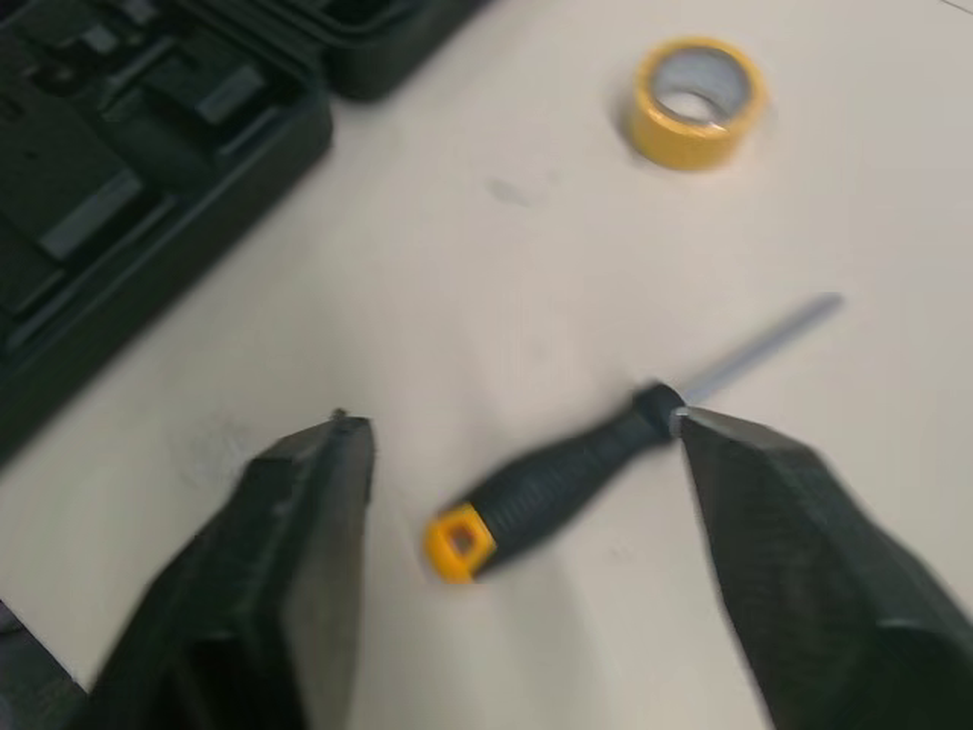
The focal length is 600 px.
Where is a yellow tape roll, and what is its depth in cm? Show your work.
Location: (701, 95)
Opposite edges: (634, 104), (765, 104)
Span in pixels = 765 − 634 = 131 px
Physical span ≈ 4.5 cm
Depth = focal length × physical span / span in pixels = 600 × 4.5 / 131 = 20.6 cm
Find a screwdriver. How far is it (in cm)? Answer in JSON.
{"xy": [532, 498], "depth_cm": 15.8}
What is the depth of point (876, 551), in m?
0.060
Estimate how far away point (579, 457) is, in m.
0.165
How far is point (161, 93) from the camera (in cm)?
22.0
